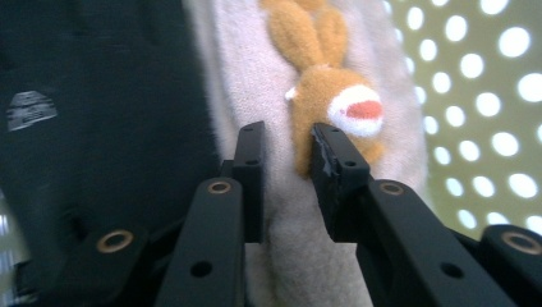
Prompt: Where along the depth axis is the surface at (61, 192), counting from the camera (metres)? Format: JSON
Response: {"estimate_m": 0.099}

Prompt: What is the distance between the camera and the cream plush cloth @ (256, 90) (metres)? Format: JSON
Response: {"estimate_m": 0.111}

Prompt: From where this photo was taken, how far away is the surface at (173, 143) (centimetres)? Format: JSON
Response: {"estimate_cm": 10.8}

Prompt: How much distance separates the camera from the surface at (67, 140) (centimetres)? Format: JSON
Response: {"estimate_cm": 10.1}

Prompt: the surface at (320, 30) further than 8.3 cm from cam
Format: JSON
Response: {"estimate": true}

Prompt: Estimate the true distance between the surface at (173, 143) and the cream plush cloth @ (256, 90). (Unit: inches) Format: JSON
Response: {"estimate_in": 1.5}

